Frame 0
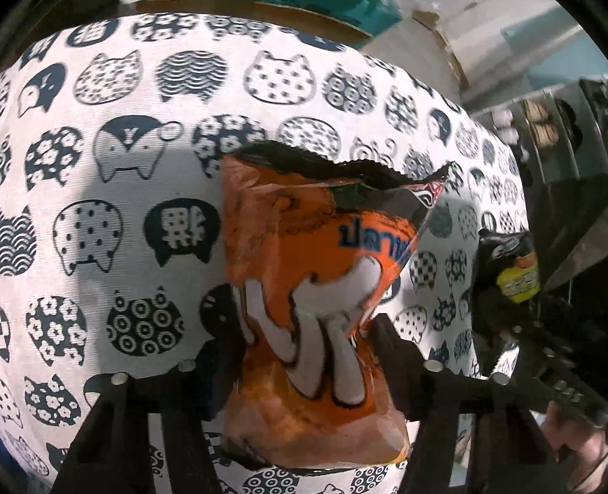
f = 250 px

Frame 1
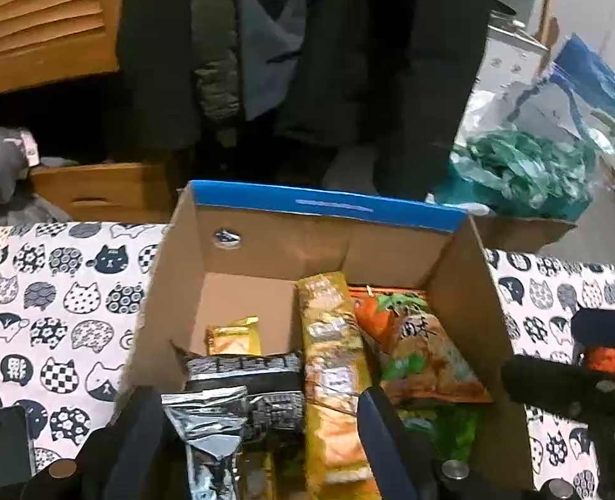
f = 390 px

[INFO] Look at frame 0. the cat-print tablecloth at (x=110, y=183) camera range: 8.8 cm
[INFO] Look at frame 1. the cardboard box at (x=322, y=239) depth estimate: 32.2 cm
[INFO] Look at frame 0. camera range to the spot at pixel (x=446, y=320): 19.9 cm
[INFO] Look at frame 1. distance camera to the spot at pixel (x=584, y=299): 39.9 cm
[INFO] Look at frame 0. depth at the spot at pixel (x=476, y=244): 22.2 cm
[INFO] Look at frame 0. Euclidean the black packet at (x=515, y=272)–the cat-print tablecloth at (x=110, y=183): 23.3 cm
